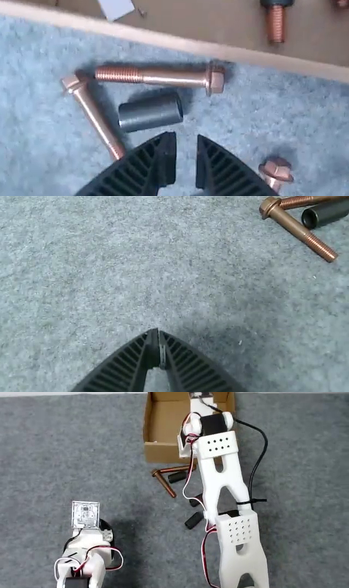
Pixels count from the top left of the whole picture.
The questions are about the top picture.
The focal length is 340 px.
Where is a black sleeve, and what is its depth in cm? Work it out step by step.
Location: (151, 113)
Opposite edges: (118, 117), (181, 105)
Size in pixels = √((181 − 118)² + (117 − 105)²) = 64 px
True size ≈ 3.6 cm
Distance = focal length × true size ÷ size in pixels = 340 × 3.6 ÷ 64 = 19.1 cm
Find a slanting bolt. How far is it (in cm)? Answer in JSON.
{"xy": [95, 119], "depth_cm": 19.6}
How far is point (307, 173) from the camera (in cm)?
20.5
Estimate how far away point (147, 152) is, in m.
0.118
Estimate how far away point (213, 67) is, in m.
0.187
